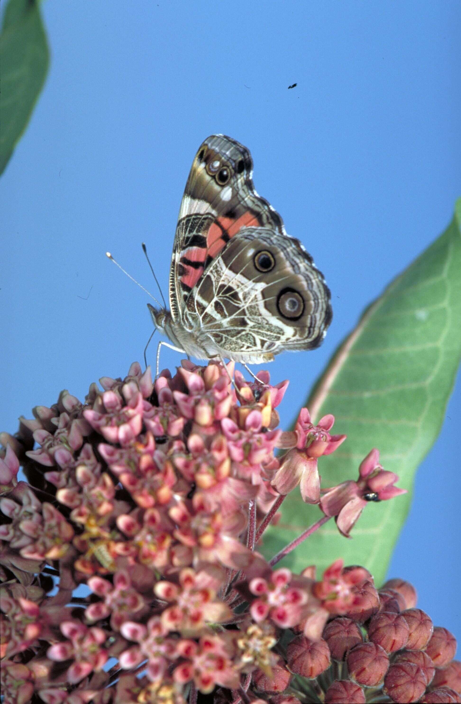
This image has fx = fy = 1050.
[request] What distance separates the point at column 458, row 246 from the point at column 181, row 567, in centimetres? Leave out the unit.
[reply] 6.2
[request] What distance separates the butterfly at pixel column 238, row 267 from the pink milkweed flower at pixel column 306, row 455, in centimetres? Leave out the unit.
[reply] 3.8
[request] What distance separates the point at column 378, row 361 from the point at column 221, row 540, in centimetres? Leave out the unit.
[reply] 4.7
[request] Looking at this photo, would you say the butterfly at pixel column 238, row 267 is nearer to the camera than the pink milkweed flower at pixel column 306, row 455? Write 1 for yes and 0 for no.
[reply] 0
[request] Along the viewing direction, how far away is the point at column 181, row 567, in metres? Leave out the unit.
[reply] 0.123
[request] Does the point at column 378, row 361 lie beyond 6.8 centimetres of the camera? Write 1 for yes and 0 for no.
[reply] 1
